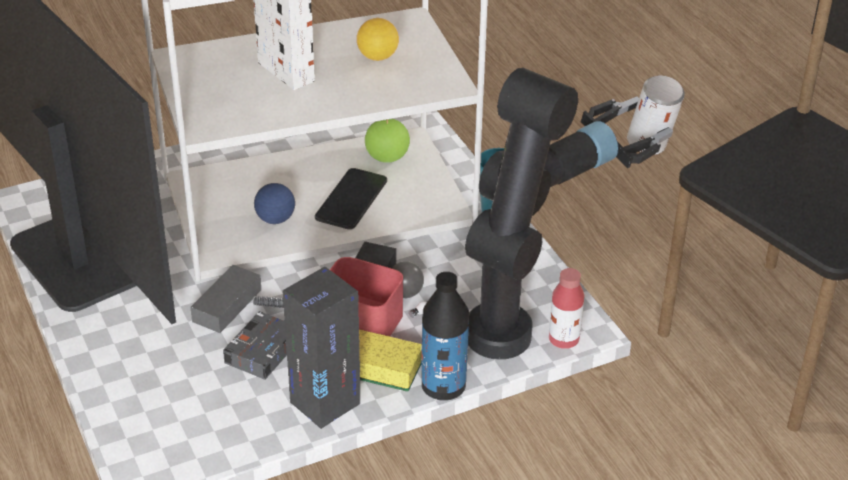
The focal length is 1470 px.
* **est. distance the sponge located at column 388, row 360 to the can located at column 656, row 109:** 0.59 m
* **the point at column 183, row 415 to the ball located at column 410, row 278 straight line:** 0.40 m
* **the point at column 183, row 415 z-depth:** 2.08 m
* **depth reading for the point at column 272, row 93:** 2.25 m
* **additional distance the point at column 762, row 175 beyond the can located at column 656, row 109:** 0.80 m
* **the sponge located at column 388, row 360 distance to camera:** 2.12 m
